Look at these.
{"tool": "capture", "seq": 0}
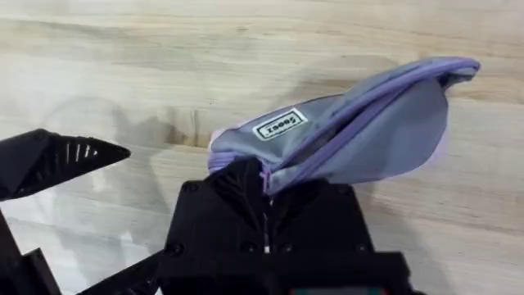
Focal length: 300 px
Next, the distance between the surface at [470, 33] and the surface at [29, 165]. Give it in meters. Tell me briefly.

Estimated: 0.422 meters.

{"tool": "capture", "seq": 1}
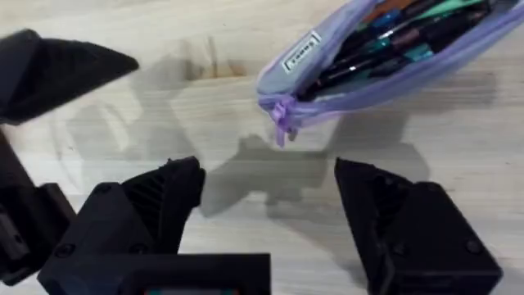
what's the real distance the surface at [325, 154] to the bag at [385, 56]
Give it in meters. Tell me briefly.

About 0.109 meters.

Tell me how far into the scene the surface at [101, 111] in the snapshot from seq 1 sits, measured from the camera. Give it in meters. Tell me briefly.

I'd estimate 0.377 meters.

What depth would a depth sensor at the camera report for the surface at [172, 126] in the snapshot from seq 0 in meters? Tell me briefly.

Approximately 0.378 meters.

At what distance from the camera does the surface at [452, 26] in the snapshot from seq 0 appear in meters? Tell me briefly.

Roughly 0.317 meters from the viewpoint.

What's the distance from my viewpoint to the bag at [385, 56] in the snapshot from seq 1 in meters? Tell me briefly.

0.255 meters or so.

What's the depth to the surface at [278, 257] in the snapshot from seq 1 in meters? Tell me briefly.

0.335 meters, roughly.

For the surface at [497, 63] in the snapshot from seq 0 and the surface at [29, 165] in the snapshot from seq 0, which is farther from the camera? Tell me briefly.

The surface at [497, 63] in the snapshot from seq 0, I'd say.

